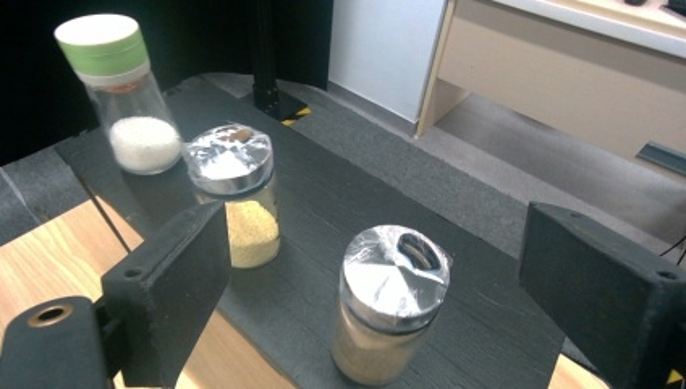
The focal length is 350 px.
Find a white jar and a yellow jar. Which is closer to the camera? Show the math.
White jar: at (122, 98), depth ≈ 32.5 cm
Yellow jar: at (237, 198), depth ≈ 25.4 cm
Compare the depths: 25.4 < 32.5
Closer to the camera: yellow jar
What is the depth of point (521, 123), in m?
2.22
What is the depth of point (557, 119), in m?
1.43
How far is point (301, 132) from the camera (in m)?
2.04
